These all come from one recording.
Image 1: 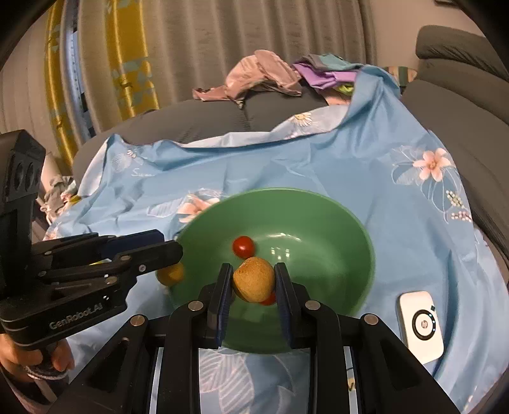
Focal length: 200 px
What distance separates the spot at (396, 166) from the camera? That's 16 inches.
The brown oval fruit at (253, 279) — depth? About 4 inches from the camera.
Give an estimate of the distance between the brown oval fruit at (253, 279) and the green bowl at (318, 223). Roughly 7 inches.
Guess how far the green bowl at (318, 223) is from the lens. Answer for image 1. Its depth is about 10 inches.
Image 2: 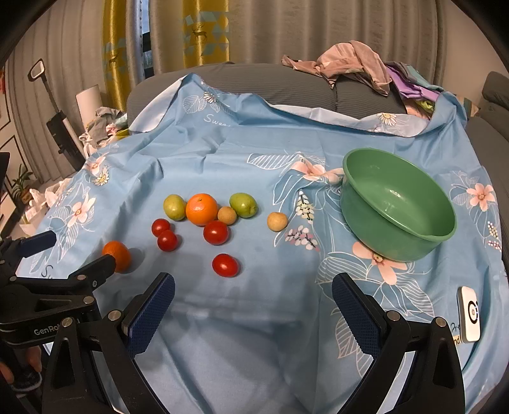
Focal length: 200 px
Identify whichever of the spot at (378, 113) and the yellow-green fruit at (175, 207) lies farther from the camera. It would be the spot at (378, 113).
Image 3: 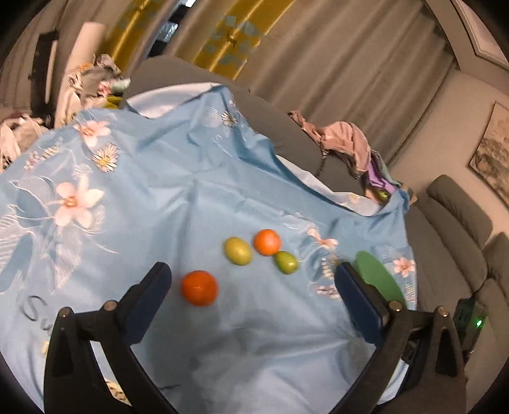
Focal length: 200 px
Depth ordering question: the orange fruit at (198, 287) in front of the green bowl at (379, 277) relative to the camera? yes
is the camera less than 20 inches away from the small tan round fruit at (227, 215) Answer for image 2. yes
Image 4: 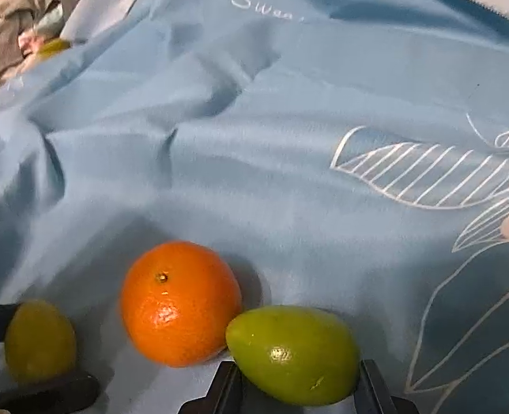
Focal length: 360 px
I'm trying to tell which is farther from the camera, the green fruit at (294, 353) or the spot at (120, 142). The more distant is the spot at (120, 142).
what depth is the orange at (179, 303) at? I'd estimate 4 inches.
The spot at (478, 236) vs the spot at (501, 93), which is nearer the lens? the spot at (478, 236)
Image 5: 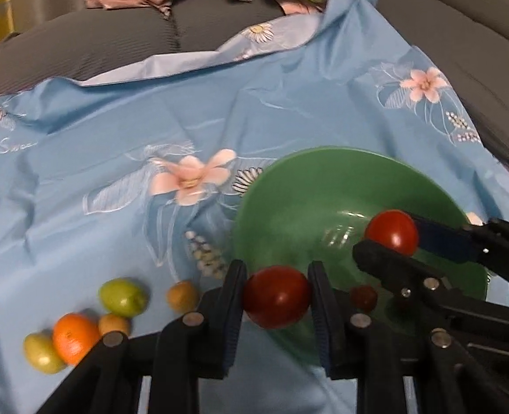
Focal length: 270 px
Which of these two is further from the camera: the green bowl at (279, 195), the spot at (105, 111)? Farther: the spot at (105, 111)
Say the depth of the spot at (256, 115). Estimated at 16 inches.
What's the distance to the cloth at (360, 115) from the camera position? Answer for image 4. About 8 inches.
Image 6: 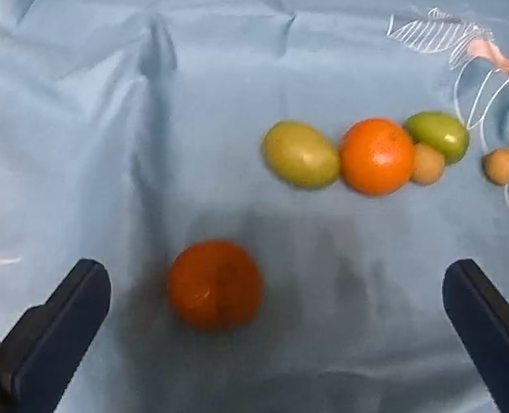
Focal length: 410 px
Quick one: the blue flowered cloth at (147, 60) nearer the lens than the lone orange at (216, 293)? no
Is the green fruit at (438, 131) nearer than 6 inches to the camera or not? no
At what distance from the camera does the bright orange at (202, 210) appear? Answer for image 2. About 10 inches.
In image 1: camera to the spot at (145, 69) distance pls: 28 inches.
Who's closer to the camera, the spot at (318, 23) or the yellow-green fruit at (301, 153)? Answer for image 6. the yellow-green fruit at (301, 153)
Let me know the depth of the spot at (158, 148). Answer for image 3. Roughly 15 inches.
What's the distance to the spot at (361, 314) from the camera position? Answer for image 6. 8 inches from the camera.
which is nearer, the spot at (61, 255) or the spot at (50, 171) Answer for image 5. Going with the spot at (61, 255).
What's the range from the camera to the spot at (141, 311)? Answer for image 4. Roughly 4 inches from the viewpoint.
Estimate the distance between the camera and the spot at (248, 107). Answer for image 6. Its depth is about 10 inches.
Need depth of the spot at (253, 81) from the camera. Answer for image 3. 35 inches.
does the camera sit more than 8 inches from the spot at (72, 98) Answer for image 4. yes
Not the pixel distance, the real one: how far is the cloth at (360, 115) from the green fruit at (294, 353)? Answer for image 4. Just about 6 inches.
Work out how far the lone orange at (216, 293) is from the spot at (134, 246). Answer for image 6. roughly 2 inches
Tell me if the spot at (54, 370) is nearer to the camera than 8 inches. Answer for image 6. yes
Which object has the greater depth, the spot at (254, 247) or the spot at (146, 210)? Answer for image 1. Probably the spot at (146, 210).
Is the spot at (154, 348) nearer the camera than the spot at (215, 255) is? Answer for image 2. yes
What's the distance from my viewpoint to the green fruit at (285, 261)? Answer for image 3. It's roughly 12 inches from the lens.
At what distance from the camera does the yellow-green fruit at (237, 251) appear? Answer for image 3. The camera is 11 inches from the yellow-green fruit at (237, 251).
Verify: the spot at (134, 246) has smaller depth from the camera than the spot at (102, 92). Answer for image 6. yes
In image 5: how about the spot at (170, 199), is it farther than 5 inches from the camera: yes
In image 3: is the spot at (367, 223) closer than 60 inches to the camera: yes
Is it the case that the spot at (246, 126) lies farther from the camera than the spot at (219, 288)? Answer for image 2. yes
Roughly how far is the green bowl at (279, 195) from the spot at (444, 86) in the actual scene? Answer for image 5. 20 inches
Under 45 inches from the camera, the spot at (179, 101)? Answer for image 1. yes
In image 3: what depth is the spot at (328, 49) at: Its depth is about 31 inches.
